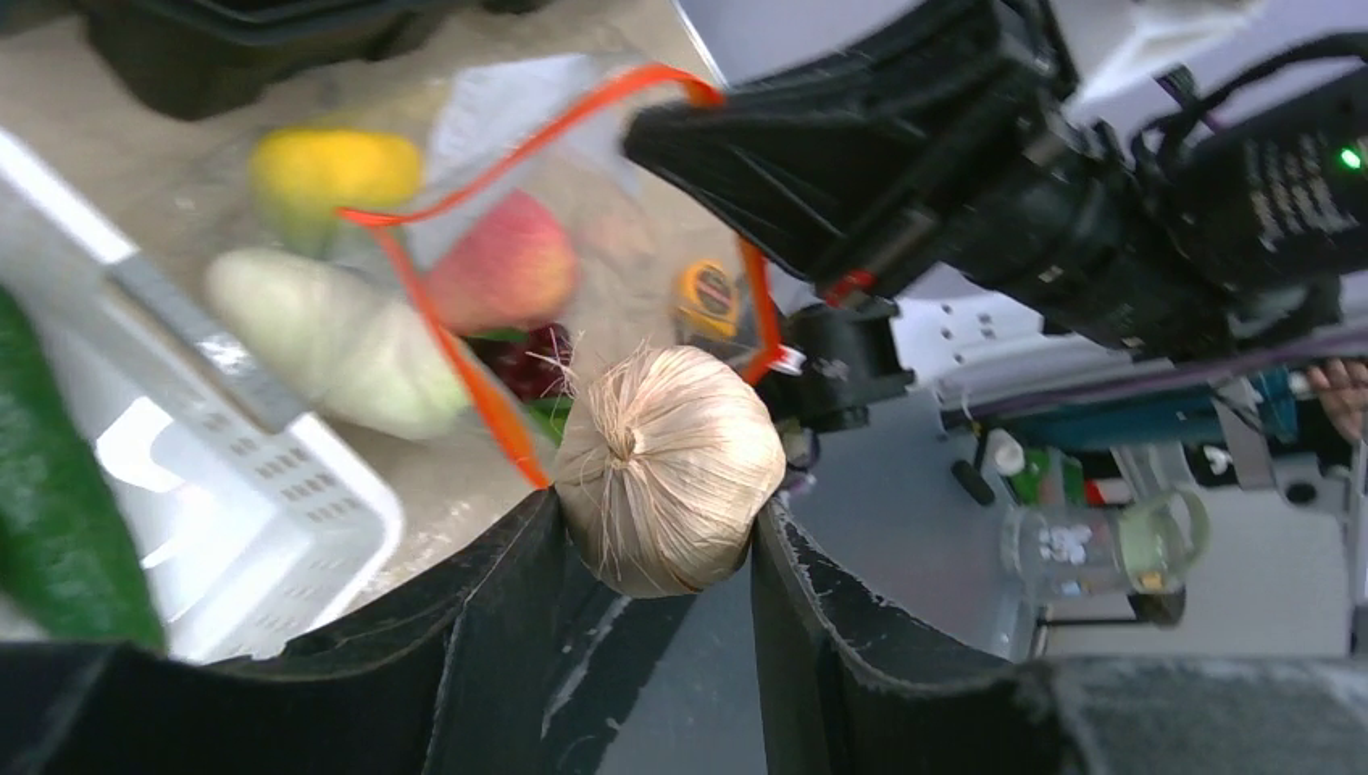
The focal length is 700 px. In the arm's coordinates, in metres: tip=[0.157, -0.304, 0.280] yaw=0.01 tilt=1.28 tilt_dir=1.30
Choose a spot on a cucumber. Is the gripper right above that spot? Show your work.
Cucumber: at (73, 580)
Spot straight below the gripper: (349, 562)
Offset right in the picture ≈ -0.085 m
Offset up in the picture ≈ -0.010 m
Picture right, in the arm's axes = (cos(yaw), sin(yaw)) = (cos(0.01), sin(0.01)) = (1.000, 0.010)
Picture up, in the arm's axes = (-sin(yaw), cos(yaw)) = (-0.010, 1.000)
Move = offset right · picture right + offset up · picture up = -0.085 · (1.000, 0.010) + (-0.010) · (-0.010, 1.000) = (-0.085, -0.011) m
New position = tip + move = (0.157, -0.304) + (-0.085, -0.011) = (0.072, -0.315) m
Distance to move = √((-0.085)² + (-0.011)²) = 0.086 m
Lined up (within 0.02 m)? 0.086 ≥ 0.02, so no
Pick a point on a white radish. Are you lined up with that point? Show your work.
White radish: at (334, 331)
Spot straight below the gripper: (349, 562)
Offset right in the picture ≈ -0.026 m
Offset up in the picture ≈ 0.090 m
Picture right, in the arm's axes = (cos(yaw), sin(yaw)) = (cos(0.01), sin(0.01)) = (1.000, 0.010)
Picture up, in the arm's axes = (-sin(yaw), cos(yaw)) = (-0.010, 1.000)
Move = offset right · picture right + offset up · picture up = -0.026 · (1.000, 0.010) + 0.090 · (-0.010, 1.000) = (-0.027, 0.090) m
New position = tip + move = (0.157, -0.304) + (-0.027, 0.090) = (0.130, -0.214) m
Distance to move = √((-0.027)² + 0.090²) = 0.094 m
Lined up (within 0.02 m)? 0.094 ≥ 0.02, so no
